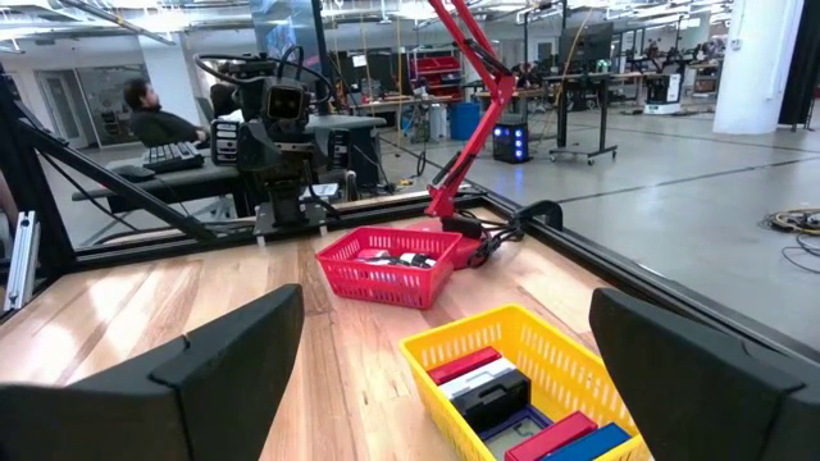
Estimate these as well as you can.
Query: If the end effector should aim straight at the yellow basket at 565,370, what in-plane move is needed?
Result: Right 104 millimeters, down 148 millimeters
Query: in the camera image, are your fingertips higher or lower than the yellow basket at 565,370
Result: Higher
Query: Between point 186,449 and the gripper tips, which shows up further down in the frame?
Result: Point 186,449
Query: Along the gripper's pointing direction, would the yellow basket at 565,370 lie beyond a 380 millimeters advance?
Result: No
